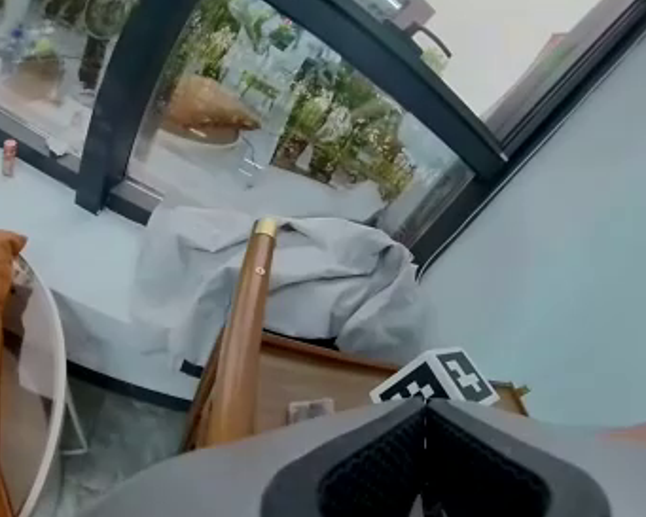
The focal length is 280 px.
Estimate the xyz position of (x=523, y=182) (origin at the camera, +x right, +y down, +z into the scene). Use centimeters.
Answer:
(52.6, -21.5, 62.8)

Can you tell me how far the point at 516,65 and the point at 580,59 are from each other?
213 millimetres

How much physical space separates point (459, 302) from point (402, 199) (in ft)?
1.665

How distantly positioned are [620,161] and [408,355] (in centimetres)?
71.7

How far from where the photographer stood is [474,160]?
0.685m

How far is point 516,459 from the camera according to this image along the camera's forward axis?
0.051 m

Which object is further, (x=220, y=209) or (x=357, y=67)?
(x=220, y=209)

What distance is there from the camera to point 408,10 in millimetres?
507

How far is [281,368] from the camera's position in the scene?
361mm

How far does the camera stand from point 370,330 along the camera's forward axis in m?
0.607

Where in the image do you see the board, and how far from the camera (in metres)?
[309,385], 0.362 metres

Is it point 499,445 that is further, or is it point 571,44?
point 571,44

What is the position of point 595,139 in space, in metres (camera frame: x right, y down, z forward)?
(0.646, -0.315, 0.465)

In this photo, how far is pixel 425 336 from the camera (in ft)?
2.457

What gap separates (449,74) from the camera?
581 mm

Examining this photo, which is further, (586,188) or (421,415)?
(586,188)

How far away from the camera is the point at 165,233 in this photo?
0.688m

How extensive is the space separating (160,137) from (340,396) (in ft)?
3.794
